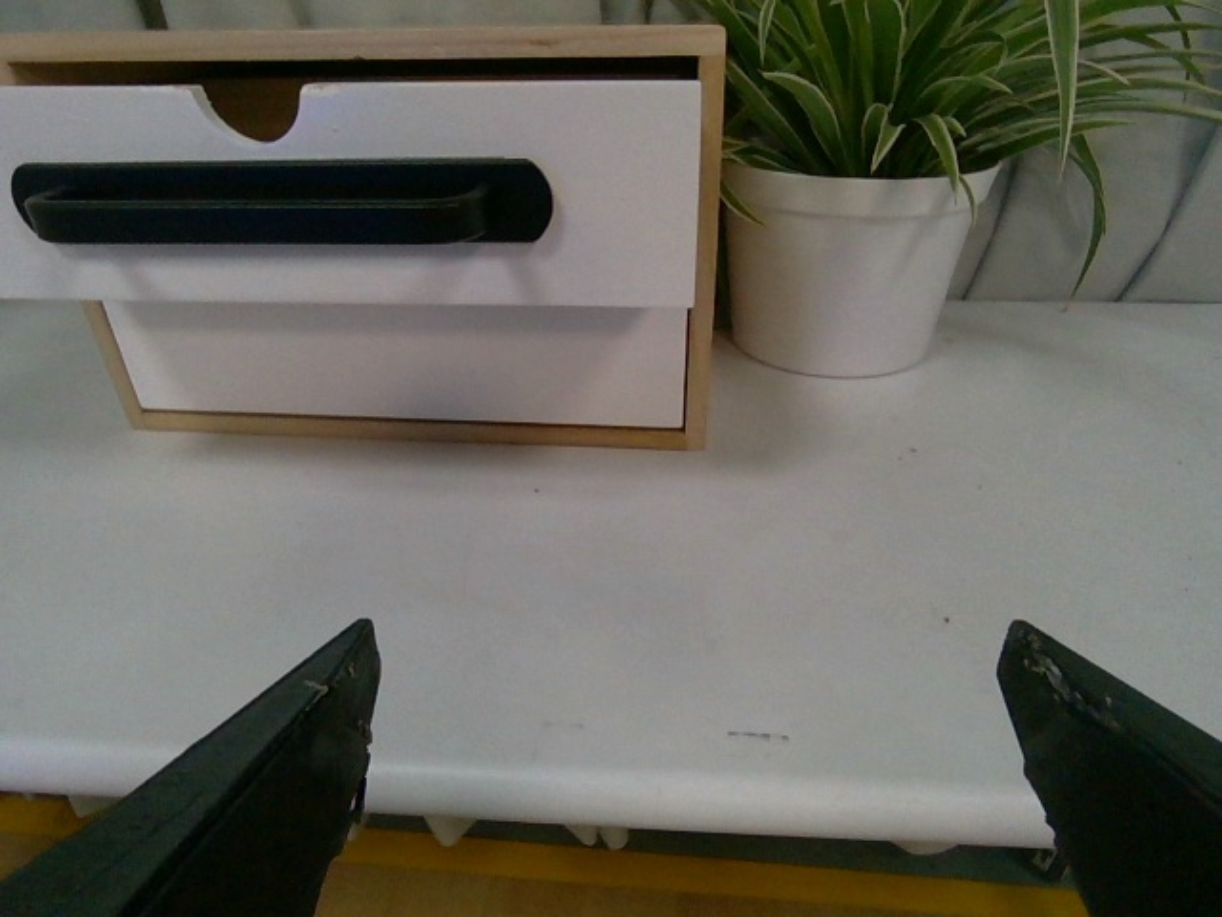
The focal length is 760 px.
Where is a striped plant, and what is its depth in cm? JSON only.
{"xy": [842, 86], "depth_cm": 44.7}
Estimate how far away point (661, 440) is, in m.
0.436
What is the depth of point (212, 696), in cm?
28.8
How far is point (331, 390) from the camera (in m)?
0.437
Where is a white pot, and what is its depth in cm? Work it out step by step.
Location: (846, 266)
Edge pixels: (729, 267), (950, 281)
Apparent size = sqrt((950 - 729)^2 + (281 - 267)^2) = 221 px
Physical size: about 14.4 cm
Depth = focal length * physical size / apparent size = 760 * 14.4 / 221 = 49.5 cm
